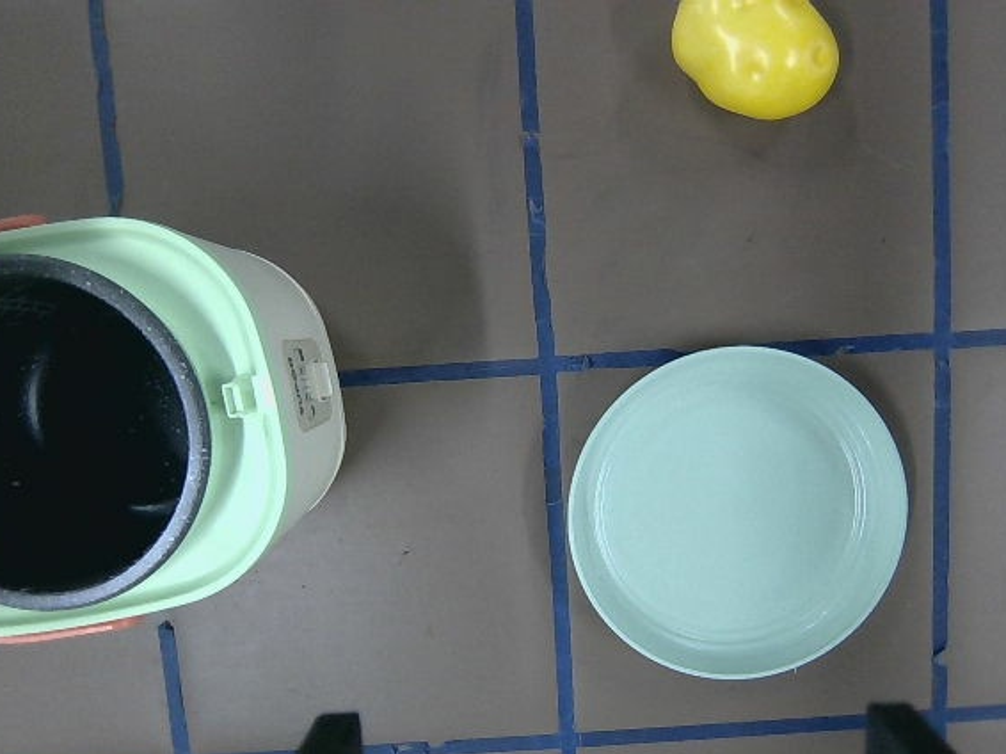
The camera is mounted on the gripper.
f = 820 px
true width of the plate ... 8.1 inches
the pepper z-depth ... 17.0 inches
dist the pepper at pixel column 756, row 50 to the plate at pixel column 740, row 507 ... 10.1 inches
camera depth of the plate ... 19.8 inches
